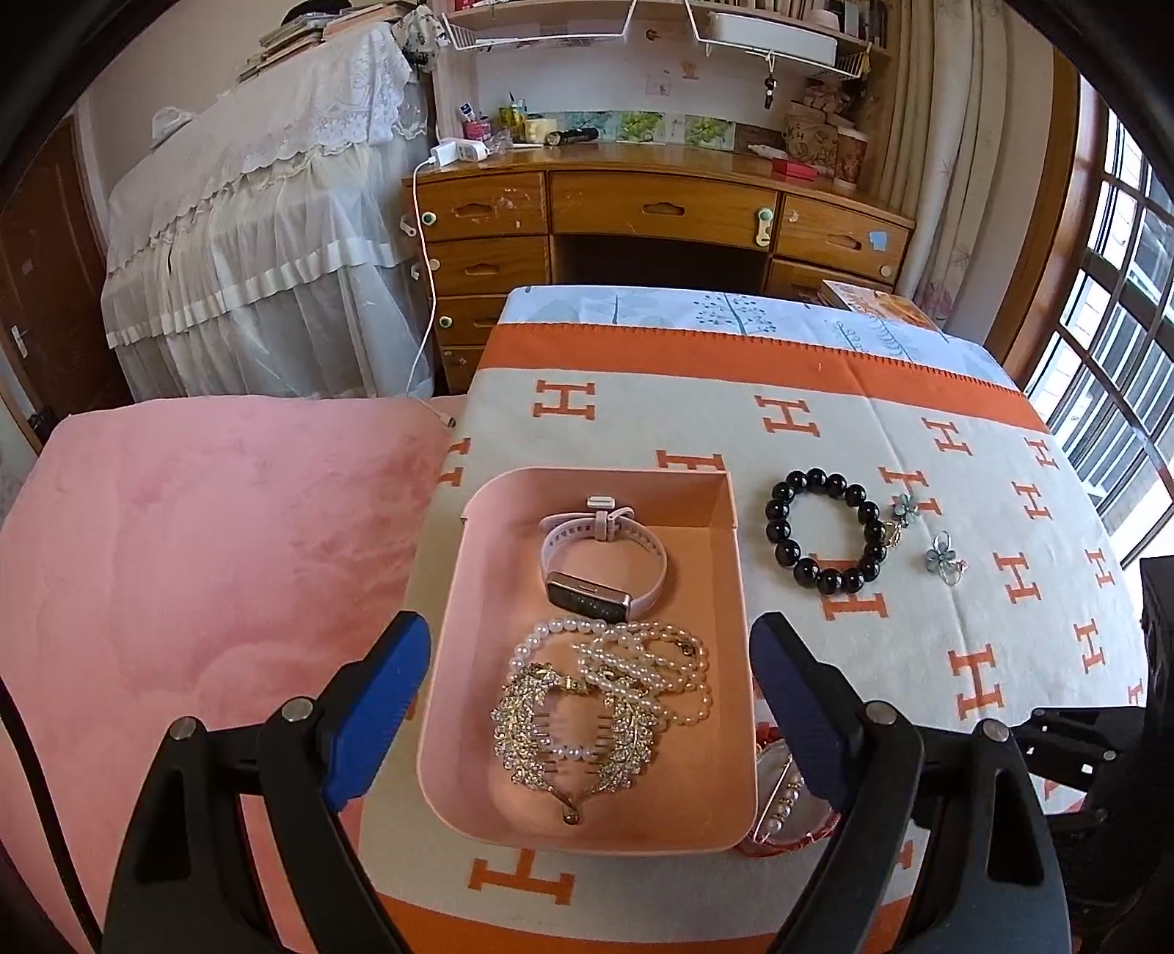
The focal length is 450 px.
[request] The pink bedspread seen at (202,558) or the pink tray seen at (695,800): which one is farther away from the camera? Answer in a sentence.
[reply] The pink bedspread is more distant.
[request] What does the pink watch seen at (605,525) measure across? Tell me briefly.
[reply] 6.8 centimetres or so.
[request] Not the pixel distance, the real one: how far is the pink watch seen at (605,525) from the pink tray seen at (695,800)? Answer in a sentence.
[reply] My estimate is 14.9 centimetres.
